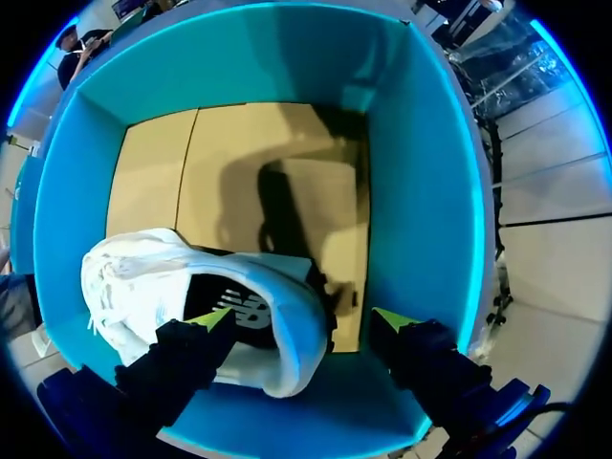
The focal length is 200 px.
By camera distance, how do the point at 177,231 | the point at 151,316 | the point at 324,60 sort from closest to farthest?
the point at 151,316 → the point at 324,60 → the point at 177,231

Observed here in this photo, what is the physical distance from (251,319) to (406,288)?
0.119 m

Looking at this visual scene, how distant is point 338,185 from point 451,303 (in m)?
0.156

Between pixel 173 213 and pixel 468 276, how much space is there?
0.845 ft

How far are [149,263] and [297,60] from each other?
20.3 cm

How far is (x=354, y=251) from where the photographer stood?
0.199 m

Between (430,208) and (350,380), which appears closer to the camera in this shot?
(430,208)

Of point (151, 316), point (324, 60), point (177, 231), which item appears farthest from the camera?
point (177, 231)

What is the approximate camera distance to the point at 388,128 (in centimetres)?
15.3

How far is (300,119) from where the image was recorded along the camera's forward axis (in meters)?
0.204

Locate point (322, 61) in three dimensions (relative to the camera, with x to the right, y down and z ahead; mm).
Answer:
(17, -159, 136)

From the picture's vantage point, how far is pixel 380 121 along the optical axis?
0.558 feet

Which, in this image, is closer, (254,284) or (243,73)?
(254,284)

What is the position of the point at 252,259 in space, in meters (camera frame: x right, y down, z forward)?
(-0.045, 0.023, 0.172)

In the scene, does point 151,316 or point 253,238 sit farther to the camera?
point 253,238

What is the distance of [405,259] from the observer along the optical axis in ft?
0.419

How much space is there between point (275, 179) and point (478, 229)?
180mm

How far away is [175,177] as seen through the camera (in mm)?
196

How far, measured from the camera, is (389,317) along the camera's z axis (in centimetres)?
8.9

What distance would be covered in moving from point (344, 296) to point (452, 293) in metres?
0.130

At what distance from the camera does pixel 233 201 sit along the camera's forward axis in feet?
0.646

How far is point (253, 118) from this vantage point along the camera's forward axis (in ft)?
0.664

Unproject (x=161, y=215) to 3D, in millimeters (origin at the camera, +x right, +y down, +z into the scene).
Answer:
(-167, -21, 193)
